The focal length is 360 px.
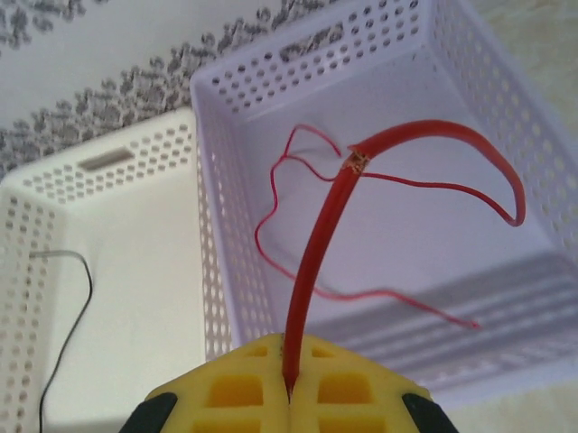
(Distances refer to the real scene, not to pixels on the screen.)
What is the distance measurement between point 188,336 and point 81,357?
0.131 metres

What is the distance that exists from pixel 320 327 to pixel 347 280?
4.7 cm

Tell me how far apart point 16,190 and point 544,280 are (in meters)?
0.532

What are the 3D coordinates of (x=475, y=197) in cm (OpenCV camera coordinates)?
(16.3, -2.0, 30.8)

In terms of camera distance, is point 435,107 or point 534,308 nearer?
point 534,308

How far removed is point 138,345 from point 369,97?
0.352 m

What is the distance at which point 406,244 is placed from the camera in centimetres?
31.3

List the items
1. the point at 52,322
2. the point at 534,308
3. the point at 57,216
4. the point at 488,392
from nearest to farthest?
the point at 488,392
the point at 534,308
the point at 52,322
the point at 57,216

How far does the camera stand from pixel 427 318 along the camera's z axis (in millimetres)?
286

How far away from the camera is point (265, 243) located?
1.165ft

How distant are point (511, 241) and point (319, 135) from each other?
206mm

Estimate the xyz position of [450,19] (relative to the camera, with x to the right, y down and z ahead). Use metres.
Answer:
(0.144, -0.180, 0.314)

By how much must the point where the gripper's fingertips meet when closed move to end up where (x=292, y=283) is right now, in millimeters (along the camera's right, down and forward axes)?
(2, 24, 239)

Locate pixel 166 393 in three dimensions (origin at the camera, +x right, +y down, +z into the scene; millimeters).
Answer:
(-22, 32, 64)

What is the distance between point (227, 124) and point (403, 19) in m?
0.210

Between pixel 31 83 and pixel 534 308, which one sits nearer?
pixel 534 308

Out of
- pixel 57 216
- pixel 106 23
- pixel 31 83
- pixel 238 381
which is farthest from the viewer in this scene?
pixel 57 216

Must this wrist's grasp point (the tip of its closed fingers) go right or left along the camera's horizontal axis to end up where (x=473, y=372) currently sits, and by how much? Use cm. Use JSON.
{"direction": "right", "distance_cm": 11.0}

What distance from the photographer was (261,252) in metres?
0.344

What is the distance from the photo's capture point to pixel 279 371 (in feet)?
0.235

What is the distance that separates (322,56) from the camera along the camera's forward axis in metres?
0.367

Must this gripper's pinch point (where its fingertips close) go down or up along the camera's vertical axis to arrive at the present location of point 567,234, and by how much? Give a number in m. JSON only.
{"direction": "up", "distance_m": 0.025}

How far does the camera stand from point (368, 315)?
30.1 centimetres

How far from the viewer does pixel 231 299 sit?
25.9 cm

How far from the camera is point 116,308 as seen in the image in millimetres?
383

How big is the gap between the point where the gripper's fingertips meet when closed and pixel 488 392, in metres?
0.158

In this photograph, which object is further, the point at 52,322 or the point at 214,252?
the point at 52,322
